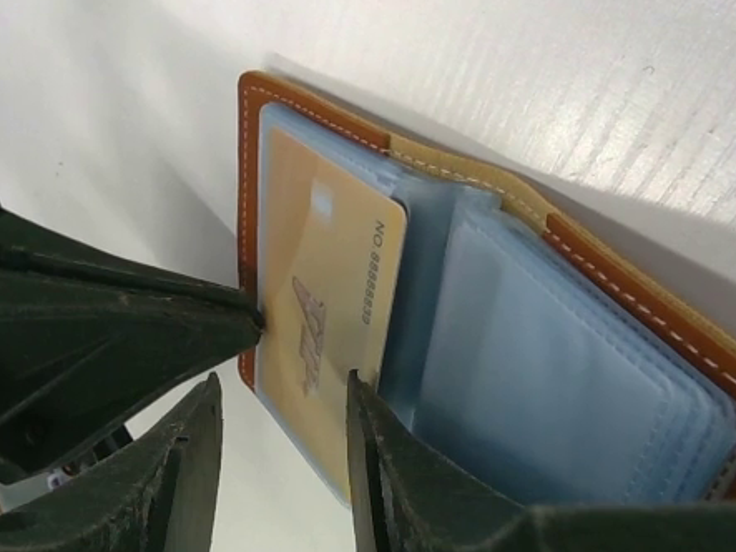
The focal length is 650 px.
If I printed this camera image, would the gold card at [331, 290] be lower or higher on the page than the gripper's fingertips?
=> In the camera image, the gold card at [331, 290] appears higher than the gripper's fingertips.
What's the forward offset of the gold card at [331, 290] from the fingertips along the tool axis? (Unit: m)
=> 0.020 meters in the pointing direction.
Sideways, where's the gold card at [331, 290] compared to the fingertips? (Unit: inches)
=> 0.4 inches to the right or so.
